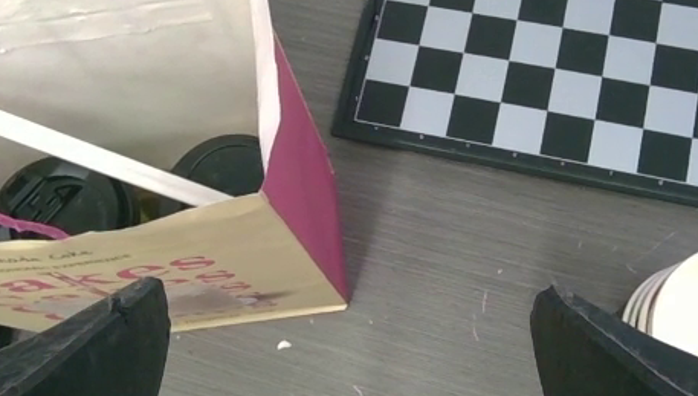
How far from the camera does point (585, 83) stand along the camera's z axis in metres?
0.503

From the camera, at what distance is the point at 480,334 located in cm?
48.3

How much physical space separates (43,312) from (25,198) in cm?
7.0

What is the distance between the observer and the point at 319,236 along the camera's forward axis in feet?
1.241

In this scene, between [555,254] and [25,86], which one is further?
[555,254]

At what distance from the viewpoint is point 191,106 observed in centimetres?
40.0

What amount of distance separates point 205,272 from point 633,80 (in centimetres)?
35.8

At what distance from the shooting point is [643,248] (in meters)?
0.486

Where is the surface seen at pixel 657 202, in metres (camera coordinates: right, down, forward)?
(0.233, 0.004, 0.493)

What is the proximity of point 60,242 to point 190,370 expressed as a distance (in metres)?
0.277

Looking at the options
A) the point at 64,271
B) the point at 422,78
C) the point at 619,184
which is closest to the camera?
the point at 64,271

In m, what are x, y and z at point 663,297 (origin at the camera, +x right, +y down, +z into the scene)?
(0.157, 0.049, 0.323)

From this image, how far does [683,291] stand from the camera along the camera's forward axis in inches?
12.72

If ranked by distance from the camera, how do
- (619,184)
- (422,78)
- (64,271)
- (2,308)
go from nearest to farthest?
(64,271)
(2,308)
(619,184)
(422,78)

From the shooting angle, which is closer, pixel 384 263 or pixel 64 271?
pixel 64 271

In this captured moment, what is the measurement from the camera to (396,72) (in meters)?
0.525

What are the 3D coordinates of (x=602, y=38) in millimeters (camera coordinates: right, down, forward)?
(197, -123, 511)

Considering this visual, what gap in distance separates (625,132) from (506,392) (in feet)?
0.694

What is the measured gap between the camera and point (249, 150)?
39.3cm

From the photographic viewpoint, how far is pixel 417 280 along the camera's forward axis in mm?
499

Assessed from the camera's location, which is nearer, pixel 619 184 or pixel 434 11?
pixel 619 184

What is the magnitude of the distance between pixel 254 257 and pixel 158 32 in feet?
0.394

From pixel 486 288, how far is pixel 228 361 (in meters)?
0.203
